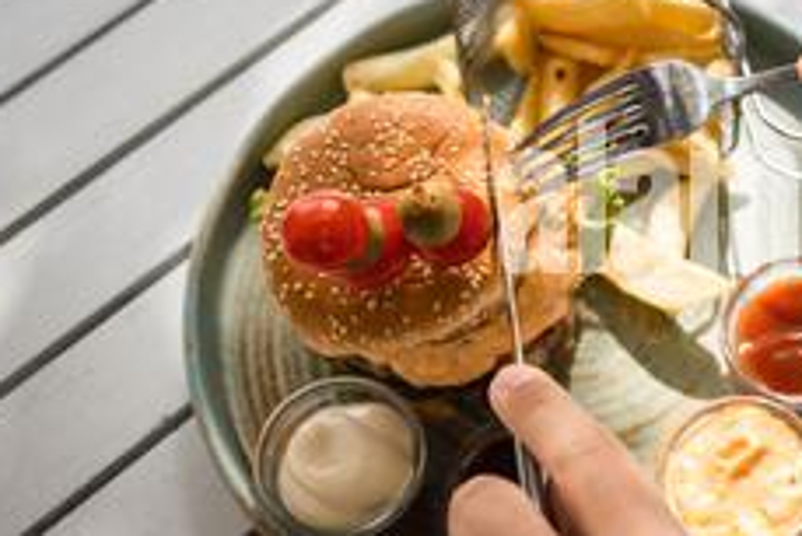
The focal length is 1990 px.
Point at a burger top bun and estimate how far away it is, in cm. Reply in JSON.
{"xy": [422, 292], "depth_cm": 65.9}
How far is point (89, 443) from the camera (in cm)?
71.5
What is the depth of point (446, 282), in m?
0.660
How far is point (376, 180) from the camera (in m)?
0.665
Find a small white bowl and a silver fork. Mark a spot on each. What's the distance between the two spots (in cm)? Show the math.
Small white bowl: at (292, 425), depth ≈ 68.3 cm
Silver fork: at (632, 117), depth ≈ 66.1 cm
Gap across the image ≈ 15.7 cm
Depth gap = 68.3 - 66.1 = 2.2 cm
Distance = √(gap across the image² + depth gap²) = √(15.7² + 2.2²) = 15.9 cm
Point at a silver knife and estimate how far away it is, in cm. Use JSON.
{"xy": [509, 310], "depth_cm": 66.9}
